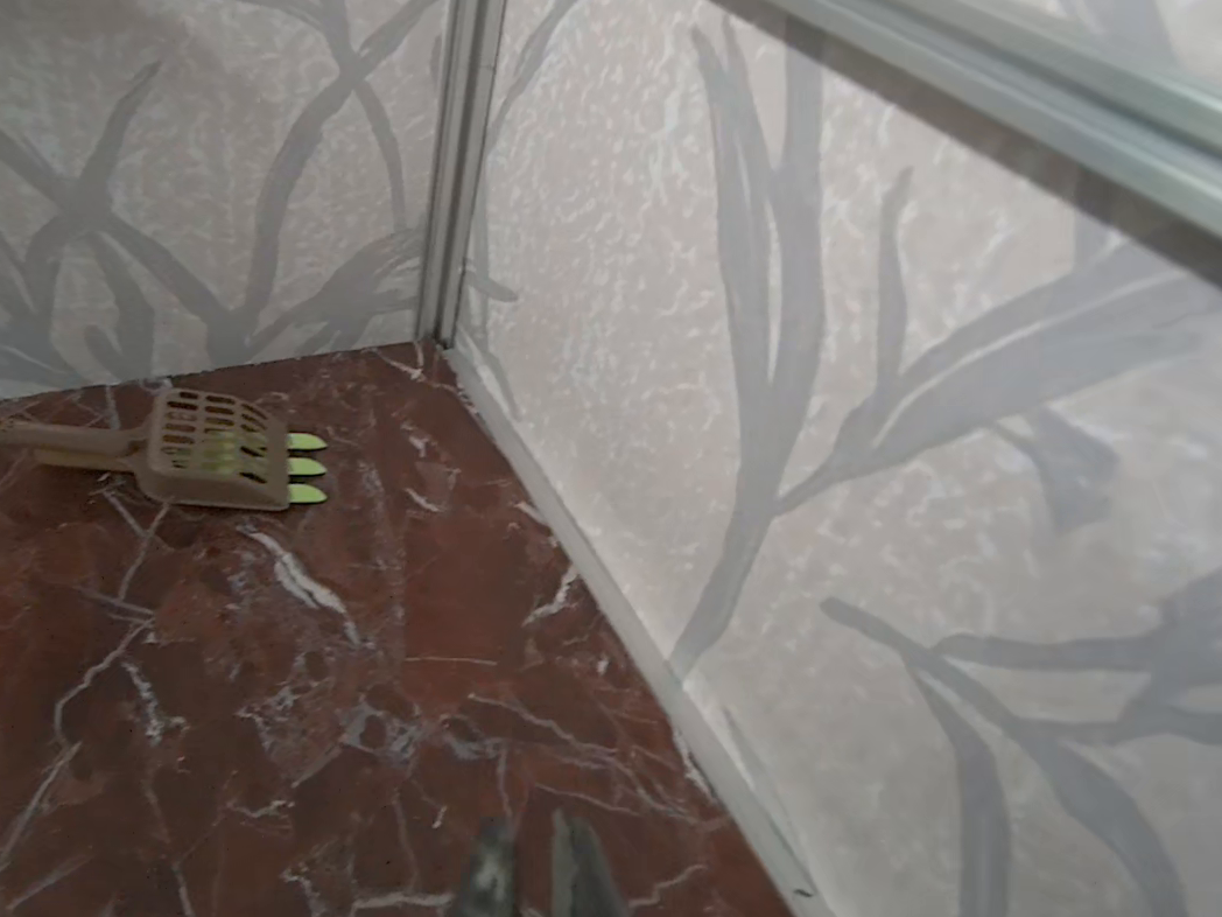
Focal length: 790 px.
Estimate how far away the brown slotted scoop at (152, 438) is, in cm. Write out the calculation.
Physical size ≈ 7.1 cm
Opposite edges: (145, 492), (158, 392)
Apparent size = sqrt((158 - 145)^2 + (492 - 392)^2) = 101 px
Depth = focal length * physical size / apparent size = 790 * 7.1 / 101 = 55.5 cm
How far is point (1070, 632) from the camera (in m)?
0.322
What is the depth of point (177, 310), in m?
0.667
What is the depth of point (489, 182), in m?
0.673
